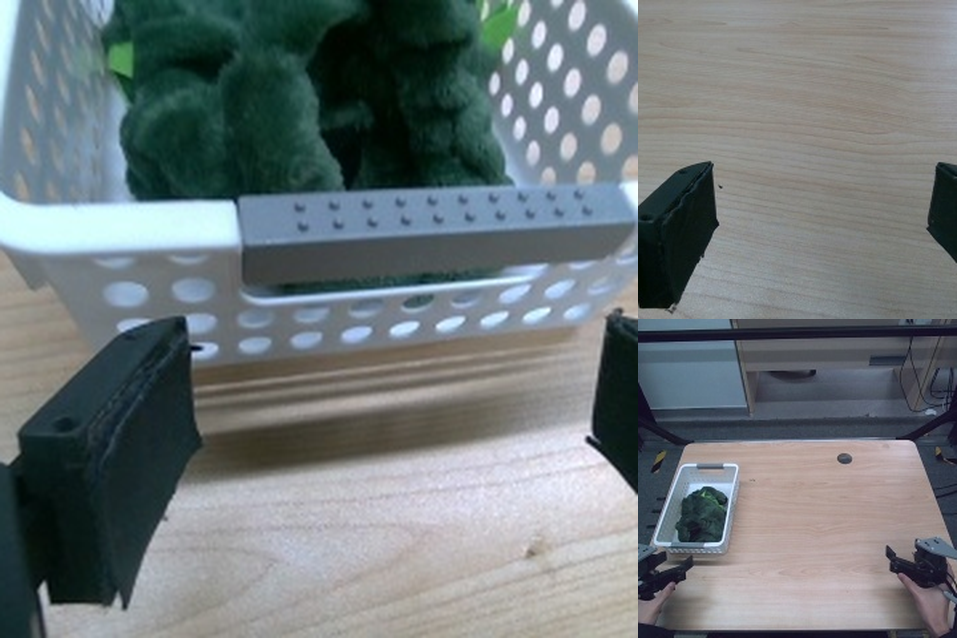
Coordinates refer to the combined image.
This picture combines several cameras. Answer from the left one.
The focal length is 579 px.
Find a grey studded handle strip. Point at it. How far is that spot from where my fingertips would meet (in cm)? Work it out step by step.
Where the fingertips would meet: at (384, 358), depth ≈ 11.4 cm
Grey studded handle strip: at (429, 229), depth ≈ 10.7 cm
Ahead = object depth - fingertip depth = 10.7 - 11.4 = -0.7 cm
Right of the fingertips ≈ 0.8 cm
Down from the fingertips ≈ -2.4 cm
Straight-line distance = sqrt(ahead^2 + right^2 + down^2) = sqrt((-0.7)^2 + 0.8^2 + (-2.4)^2) = 2.6 cm
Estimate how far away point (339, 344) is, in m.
0.166
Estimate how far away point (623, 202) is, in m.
0.118
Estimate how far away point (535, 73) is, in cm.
21.1
